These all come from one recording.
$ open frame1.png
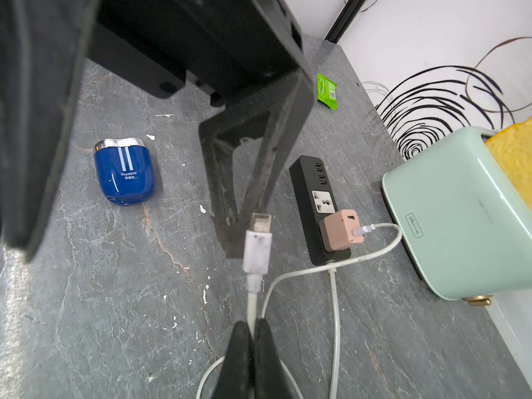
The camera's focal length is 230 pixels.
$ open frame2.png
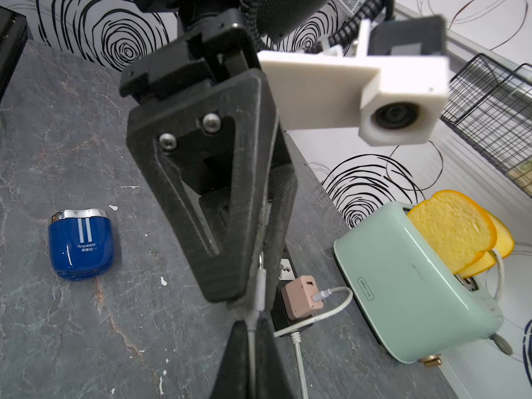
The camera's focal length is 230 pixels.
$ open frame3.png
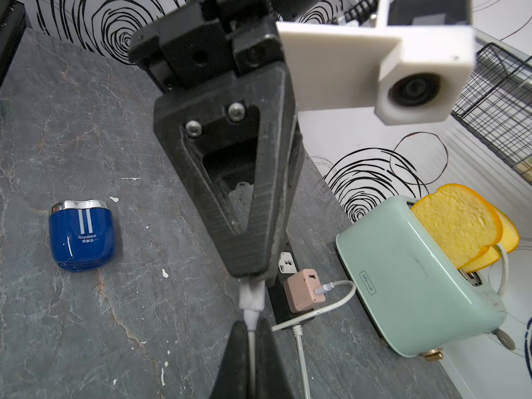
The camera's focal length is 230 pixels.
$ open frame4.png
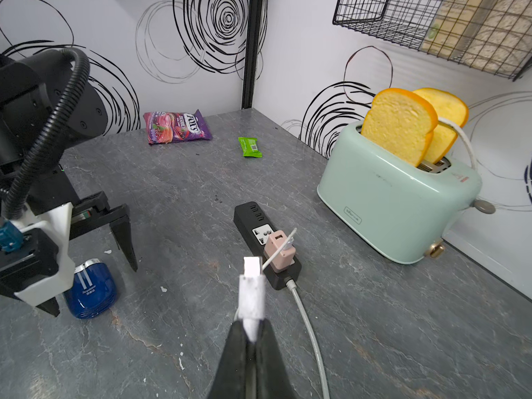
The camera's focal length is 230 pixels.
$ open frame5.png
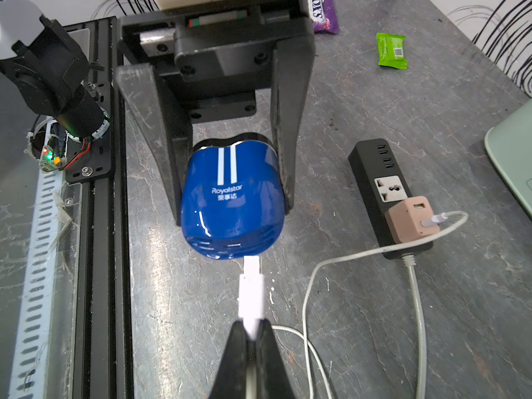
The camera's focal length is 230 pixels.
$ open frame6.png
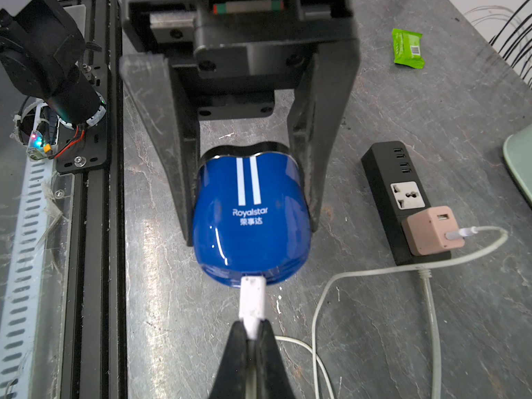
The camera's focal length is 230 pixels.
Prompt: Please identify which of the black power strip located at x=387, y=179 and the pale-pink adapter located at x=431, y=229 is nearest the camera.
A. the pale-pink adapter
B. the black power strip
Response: A

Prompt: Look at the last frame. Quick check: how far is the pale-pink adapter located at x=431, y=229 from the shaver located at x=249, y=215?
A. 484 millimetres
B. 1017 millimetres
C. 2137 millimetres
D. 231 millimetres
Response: D

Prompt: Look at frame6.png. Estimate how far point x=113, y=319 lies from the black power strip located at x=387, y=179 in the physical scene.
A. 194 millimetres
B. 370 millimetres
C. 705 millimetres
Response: B

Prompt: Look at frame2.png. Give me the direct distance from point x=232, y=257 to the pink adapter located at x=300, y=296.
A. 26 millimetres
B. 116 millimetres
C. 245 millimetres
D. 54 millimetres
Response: C

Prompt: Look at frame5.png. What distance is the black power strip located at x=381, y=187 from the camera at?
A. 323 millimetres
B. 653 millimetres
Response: A

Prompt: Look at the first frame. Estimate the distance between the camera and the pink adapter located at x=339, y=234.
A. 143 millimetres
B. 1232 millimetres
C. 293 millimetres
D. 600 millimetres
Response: C

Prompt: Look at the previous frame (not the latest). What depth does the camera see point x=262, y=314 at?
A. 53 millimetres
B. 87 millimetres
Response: B

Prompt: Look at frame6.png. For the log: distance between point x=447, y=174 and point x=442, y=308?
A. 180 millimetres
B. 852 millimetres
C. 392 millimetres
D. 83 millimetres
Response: A

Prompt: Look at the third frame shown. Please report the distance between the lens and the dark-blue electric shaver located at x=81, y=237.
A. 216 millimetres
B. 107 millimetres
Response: A

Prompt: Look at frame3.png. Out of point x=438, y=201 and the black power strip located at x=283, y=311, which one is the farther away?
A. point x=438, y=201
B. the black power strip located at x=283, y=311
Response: A

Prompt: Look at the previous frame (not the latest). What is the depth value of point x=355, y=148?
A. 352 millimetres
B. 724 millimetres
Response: A

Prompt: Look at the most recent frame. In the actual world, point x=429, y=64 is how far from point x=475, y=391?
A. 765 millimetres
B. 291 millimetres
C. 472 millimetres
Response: C

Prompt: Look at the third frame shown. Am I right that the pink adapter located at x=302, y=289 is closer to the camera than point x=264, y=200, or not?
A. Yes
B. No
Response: B

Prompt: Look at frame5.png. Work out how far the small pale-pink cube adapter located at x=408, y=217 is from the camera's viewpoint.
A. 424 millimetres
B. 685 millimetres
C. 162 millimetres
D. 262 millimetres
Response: D

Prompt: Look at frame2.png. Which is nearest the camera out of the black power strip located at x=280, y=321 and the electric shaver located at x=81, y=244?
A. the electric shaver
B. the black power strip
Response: A

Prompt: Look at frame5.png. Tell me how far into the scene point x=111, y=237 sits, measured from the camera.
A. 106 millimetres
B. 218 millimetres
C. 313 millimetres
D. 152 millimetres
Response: C

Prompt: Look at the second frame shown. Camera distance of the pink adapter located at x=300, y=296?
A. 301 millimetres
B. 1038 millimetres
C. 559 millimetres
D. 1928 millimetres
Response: A

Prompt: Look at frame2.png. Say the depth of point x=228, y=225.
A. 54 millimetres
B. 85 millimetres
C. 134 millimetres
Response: B

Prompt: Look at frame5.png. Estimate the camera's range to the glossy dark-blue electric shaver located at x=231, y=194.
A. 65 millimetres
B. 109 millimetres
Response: B

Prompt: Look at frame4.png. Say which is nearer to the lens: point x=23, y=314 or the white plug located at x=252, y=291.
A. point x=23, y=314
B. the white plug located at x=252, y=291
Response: B

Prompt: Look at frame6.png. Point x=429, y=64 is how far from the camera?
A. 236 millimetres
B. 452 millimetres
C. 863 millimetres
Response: B

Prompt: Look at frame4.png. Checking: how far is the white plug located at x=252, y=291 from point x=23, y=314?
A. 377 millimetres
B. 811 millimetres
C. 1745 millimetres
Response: A

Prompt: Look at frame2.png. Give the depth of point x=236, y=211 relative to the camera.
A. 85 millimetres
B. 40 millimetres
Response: A

